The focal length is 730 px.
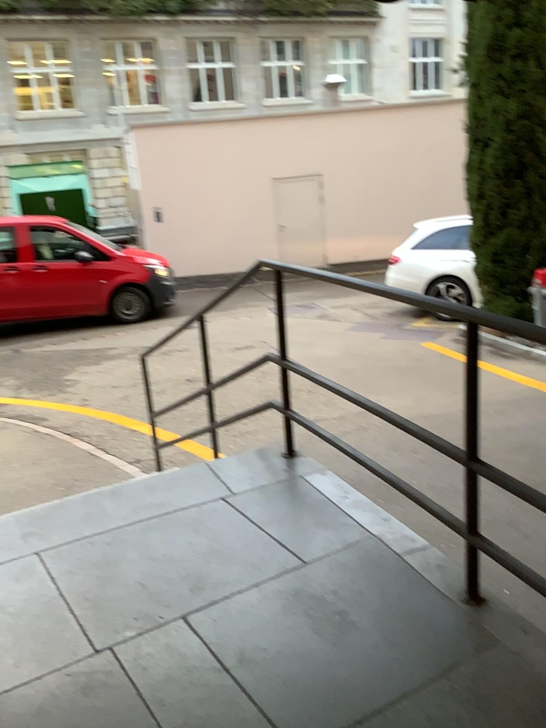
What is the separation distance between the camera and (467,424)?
213cm

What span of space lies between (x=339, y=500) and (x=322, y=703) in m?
1.13

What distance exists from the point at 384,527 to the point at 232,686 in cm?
95

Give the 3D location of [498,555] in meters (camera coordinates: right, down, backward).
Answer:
(0.65, 0.55, -2.10)

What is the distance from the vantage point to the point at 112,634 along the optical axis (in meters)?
2.26

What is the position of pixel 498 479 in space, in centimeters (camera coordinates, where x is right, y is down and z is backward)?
(65, 33, -209)

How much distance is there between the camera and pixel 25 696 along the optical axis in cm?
202

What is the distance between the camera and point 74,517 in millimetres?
3028

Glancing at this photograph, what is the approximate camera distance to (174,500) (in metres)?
3.11

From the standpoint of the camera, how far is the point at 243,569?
257cm

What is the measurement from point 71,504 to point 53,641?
94 cm

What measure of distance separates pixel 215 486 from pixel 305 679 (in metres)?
1.31

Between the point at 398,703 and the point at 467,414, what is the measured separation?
0.81m

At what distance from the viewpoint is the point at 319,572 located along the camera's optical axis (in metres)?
2.51

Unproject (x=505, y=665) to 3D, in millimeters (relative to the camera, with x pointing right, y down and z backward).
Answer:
(634, 826, -1987)

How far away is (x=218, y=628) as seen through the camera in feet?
7.39

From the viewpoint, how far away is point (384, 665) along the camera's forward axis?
202 cm

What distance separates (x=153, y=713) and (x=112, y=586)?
26.1 inches
